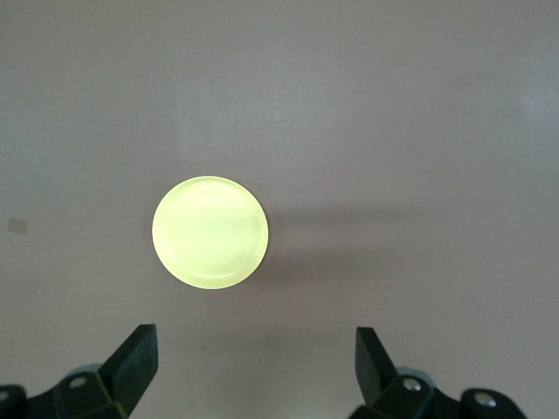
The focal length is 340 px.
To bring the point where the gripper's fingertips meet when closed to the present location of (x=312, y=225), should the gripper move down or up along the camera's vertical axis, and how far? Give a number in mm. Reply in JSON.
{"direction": "up", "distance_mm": 35}

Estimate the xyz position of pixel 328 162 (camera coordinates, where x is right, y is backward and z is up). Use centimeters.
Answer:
(7.6, -54.5, 7.7)

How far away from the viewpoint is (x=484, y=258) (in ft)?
1.862

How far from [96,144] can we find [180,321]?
32.4 cm

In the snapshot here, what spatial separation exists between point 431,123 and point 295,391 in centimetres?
51.2

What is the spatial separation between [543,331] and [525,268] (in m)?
0.121

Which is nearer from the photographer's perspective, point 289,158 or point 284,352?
point 289,158

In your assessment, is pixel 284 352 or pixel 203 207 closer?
pixel 203 207

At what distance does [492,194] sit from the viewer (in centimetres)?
55.3

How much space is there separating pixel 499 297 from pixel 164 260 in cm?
57.1

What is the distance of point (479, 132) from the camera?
539mm

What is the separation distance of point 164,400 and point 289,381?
226 millimetres

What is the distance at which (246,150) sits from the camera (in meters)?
0.541

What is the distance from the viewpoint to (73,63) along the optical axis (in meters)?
0.520

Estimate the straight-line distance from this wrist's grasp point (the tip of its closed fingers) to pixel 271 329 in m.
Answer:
0.443

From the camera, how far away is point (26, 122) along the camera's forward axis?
53.2 centimetres

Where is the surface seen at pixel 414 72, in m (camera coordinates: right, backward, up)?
(0.208, -0.526, 0.218)

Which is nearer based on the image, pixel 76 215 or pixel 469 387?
pixel 76 215

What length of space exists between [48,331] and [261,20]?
62.7cm

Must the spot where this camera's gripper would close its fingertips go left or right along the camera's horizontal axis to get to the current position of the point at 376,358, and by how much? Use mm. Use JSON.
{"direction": "right", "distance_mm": 45}

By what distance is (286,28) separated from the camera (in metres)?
0.516

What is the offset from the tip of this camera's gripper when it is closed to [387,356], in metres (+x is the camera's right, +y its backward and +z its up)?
(0.049, 0.041, 0.007)

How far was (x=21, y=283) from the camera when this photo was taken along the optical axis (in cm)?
56.7

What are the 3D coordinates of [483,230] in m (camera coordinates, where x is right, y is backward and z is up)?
(0.337, -0.561, -0.032)

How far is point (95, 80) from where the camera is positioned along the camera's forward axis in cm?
52.4
